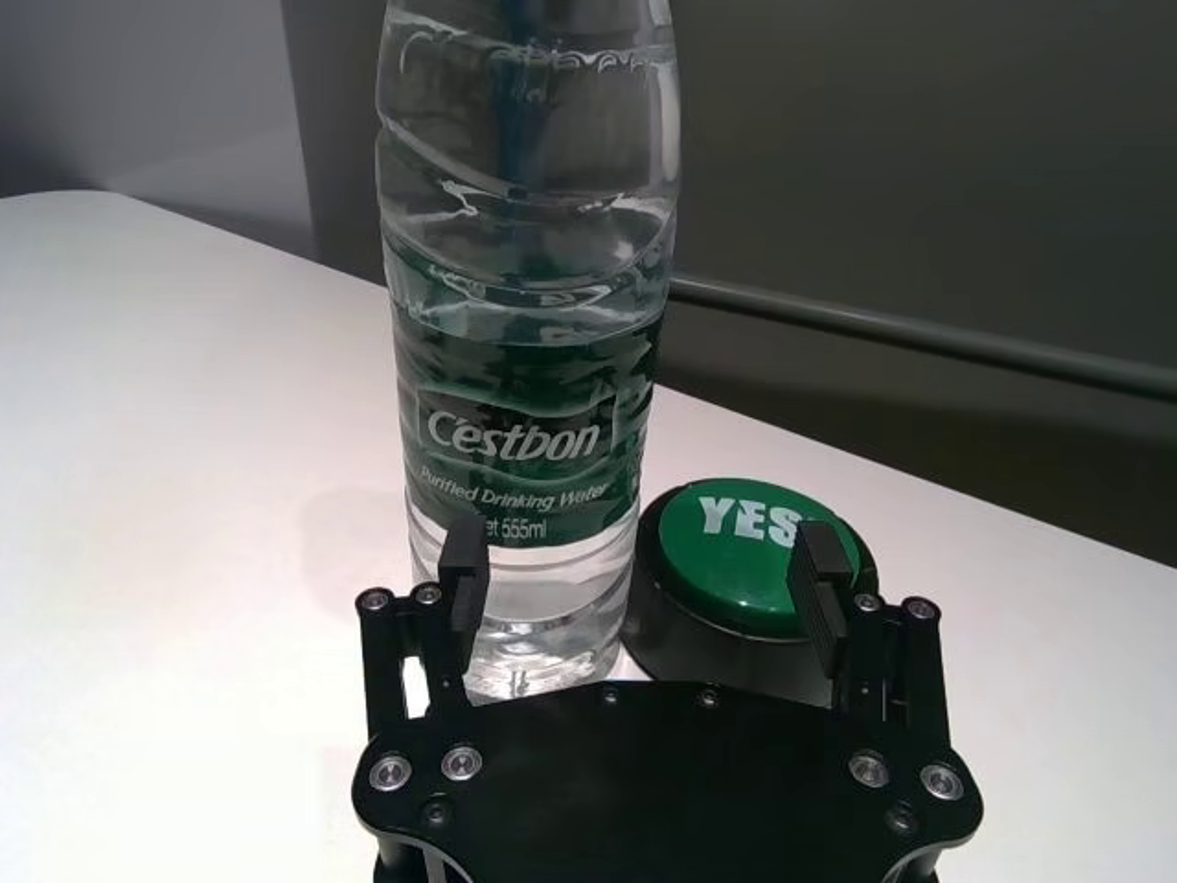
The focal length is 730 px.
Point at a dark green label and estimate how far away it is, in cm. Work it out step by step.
Pixel: (525, 436)
Edges: (401, 421), (643, 438)
Size in the image = sqrt((643 - 401)**2 + (438 - 421)**2) = 243 px
Actual size ~ 5.5 cm
Depth = focal length * actual size / size in the image = 730 * 5.5 / 243 = 16.5 cm
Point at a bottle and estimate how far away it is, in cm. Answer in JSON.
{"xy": [528, 142], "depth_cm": 12.1}
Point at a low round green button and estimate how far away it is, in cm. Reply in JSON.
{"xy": [729, 528], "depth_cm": 21.9}
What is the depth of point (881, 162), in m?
0.657
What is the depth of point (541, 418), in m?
0.149
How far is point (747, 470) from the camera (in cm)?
31.0
